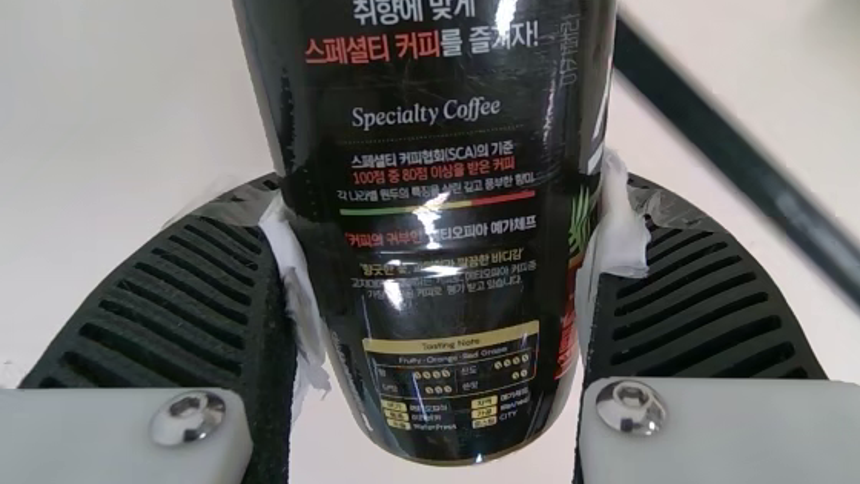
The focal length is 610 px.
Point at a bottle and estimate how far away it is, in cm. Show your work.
Position in the image: (447, 177)
Edges: (269, 145), (602, 145)
Size in pixels = 602 − 269 = 333 px
True size ≈ 5.2 cm
Distance from the camera = focal length × true size ÷ size in pixels = 610 × 5.2 ÷ 333 = 9.5 cm
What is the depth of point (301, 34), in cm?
7.9
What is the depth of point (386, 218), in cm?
9.0
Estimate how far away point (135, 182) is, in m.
0.277
